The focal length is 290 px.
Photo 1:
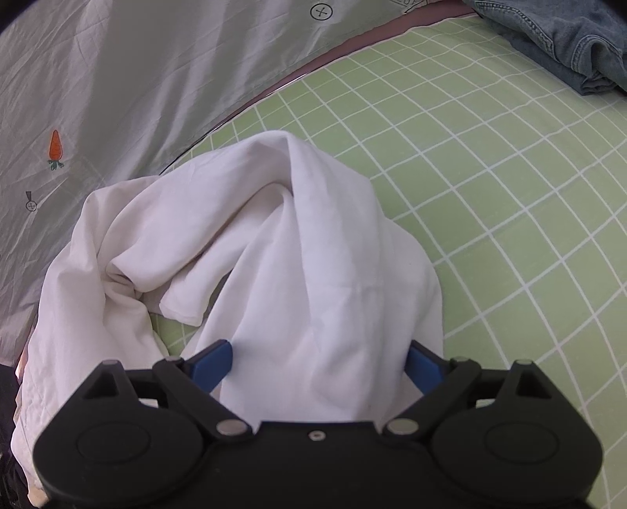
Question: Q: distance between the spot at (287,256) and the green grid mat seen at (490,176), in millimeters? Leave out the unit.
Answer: 181

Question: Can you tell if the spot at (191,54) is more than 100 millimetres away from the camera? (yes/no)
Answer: Yes

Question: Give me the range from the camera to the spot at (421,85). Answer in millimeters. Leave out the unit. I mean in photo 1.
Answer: 264

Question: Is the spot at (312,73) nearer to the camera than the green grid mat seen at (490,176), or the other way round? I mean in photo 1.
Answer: green grid mat seen at (490,176)

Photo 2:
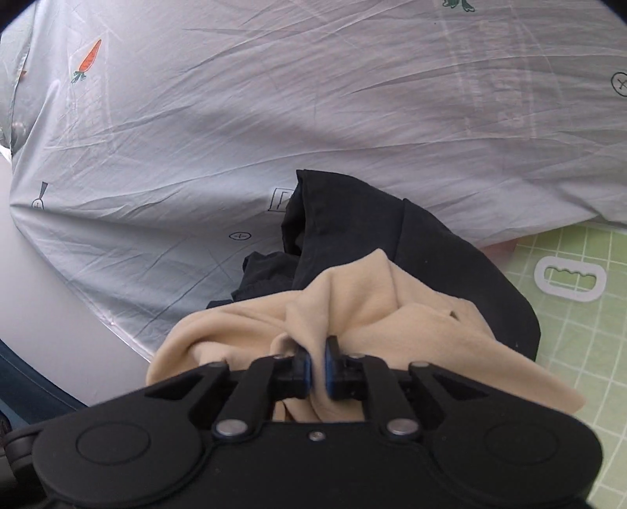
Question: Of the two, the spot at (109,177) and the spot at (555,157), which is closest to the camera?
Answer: spot at (555,157)

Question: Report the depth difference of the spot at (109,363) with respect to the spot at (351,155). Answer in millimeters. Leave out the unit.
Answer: 102

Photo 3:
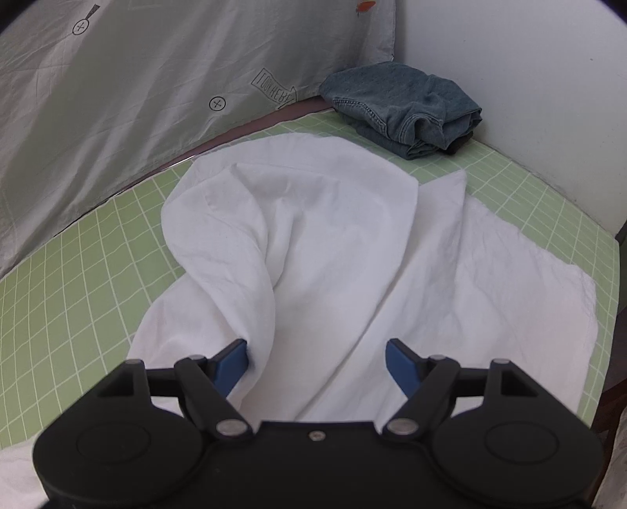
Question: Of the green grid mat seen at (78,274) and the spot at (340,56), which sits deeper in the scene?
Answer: spot at (340,56)

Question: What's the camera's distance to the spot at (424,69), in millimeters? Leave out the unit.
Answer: 537

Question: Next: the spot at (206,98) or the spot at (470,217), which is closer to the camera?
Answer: spot at (470,217)

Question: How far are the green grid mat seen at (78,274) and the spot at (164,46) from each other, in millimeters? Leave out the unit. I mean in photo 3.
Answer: 374

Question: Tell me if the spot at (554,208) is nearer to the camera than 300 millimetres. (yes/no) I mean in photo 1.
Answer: Yes

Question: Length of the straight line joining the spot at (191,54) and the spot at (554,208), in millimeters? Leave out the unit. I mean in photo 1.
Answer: 450

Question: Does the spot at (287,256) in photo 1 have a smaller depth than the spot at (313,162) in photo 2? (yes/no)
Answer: Yes

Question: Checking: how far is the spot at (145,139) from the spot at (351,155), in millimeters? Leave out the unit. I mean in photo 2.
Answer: 267

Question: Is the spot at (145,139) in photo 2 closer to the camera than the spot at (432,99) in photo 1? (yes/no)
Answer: No

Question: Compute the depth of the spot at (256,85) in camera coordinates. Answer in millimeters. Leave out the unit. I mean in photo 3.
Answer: 454

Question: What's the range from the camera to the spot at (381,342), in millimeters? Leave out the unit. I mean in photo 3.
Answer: 233

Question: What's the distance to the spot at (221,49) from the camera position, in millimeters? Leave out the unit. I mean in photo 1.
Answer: 291

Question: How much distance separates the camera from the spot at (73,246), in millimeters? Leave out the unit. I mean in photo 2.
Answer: 313

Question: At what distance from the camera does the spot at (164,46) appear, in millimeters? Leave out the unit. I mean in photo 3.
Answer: 306

